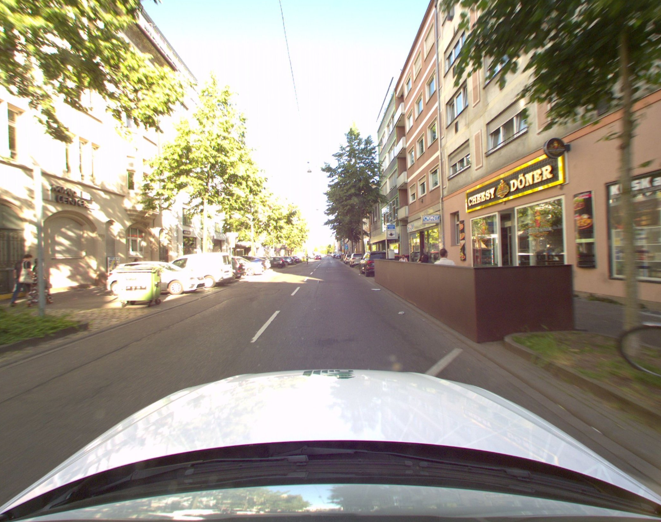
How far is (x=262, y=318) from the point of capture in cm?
736

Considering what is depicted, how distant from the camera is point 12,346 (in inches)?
214

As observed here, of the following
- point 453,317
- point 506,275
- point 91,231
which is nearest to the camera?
point 506,275

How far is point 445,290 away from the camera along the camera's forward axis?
257 inches

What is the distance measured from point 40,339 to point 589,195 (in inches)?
506

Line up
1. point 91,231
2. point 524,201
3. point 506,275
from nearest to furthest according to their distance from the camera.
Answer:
point 506,275
point 524,201
point 91,231

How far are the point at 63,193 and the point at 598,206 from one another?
20427mm

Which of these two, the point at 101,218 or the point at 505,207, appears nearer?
the point at 505,207

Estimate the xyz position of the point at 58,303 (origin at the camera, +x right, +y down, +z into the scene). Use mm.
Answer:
(-10102, 1529, 11262)

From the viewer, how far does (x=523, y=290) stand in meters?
5.31

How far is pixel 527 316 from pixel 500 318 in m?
0.47

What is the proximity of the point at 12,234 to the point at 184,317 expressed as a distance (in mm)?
10106

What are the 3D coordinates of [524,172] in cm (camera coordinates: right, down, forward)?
(652, -295, 1049)

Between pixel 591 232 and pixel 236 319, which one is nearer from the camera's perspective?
pixel 236 319

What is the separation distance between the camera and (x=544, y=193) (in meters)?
9.71

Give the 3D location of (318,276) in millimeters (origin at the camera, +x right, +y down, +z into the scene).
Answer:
(-844, 1009, 20377)

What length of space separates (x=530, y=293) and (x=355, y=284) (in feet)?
33.7

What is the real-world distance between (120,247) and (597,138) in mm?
21440

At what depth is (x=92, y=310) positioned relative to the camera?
9.57 m

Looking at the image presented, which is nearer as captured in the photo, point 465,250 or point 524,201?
point 524,201

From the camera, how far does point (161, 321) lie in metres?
7.57

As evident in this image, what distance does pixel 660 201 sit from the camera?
6482 millimetres

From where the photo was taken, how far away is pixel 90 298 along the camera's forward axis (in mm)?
12467
